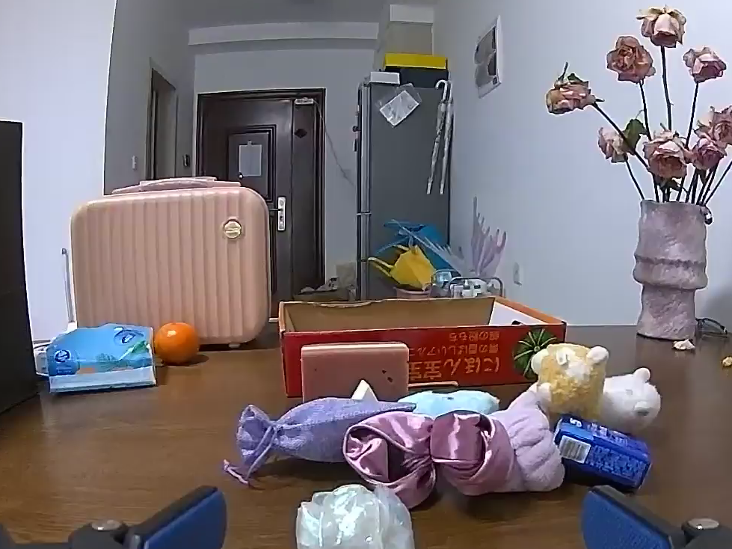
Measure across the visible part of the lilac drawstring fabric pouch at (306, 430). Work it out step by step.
Real size ≈ 13.1 cm
Edge pixels: (238, 446), (412, 407)
Size in the image = √((412 − 238)² + (446 − 407)²) = 178 px
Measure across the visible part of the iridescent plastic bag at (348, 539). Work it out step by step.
Real size ≈ 5.7 cm
Edge pixels: (296, 539), (413, 540)
Size in the image = √((413 − 296)² + (540 − 539)²) = 117 px
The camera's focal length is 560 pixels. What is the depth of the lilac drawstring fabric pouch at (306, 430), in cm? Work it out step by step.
Depth = focal length × real size / size in the image = 560 × 13.1 / 178 = 41.2 cm
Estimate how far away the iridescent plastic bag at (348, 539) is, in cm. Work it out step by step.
Depth = focal length × real size / size in the image = 560 × 5.7 / 117 = 27.3 cm
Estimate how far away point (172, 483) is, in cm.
38.3
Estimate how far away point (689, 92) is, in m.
1.034
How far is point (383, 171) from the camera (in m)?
3.215
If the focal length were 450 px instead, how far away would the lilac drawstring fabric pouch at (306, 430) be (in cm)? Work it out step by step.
Depth = focal length × real size / size in the image = 450 × 13.1 / 178 = 33.1 cm
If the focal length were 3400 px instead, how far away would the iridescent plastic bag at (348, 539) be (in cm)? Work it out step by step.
Depth = focal length × real size / size in the image = 3400 × 5.7 / 117 = 165.6 cm
